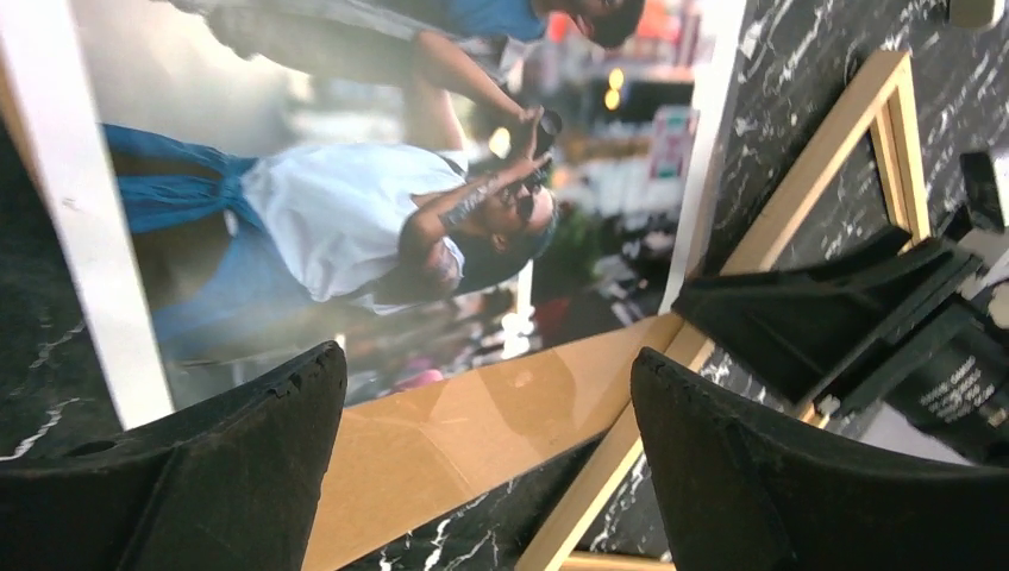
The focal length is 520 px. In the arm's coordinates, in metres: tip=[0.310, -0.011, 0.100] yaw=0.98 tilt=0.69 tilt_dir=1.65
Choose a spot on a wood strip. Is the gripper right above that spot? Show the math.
Wood strip: pixel (859, 104)
Going straight down, the gripper lands at: (379, 256)
Offset right in the picture ≈ 0.333 m
Offset up in the picture ≈ 0.042 m
Picture right, in the arm's axes = (cos(yaw), sin(yaw)) = (cos(0.98), sin(0.98)) = (0.557, 0.830)
Picture up, in the arm's axes = (-sin(yaw), cos(yaw)) = (-0.830, 0.557)
Move = offset right · picture right + offset up · picture up = 0.333 · (0.557, 0.830) + 0.042 · (-0.830, 0.557) = (0.151, 0.300) m
Goal = tip + move = (0.310, -0.011) + (0.151, 0.300) = (0.461, 0.289) m
Distance to move = √(0.151² + 0.300²) = 0.336 m
Lined up (within 0.02 m)? 0.336 ≥ 0.02, so no
